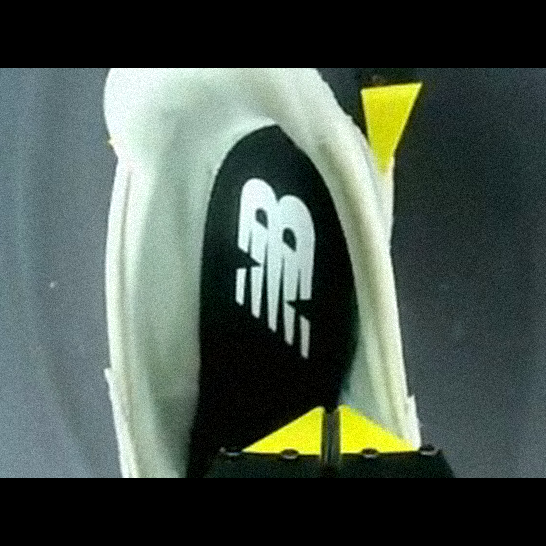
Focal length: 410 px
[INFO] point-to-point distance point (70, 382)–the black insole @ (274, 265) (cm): 15.6
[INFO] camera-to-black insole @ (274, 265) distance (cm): 14.2
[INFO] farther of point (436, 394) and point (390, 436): point (436, 394)
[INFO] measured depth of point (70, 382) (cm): 21.5
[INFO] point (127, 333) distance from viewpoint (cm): 11.9
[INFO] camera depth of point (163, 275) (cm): 12.6
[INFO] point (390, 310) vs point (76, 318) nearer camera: point (390, 310)
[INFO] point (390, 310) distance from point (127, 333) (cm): 7.7
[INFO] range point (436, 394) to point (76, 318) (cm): 19.1
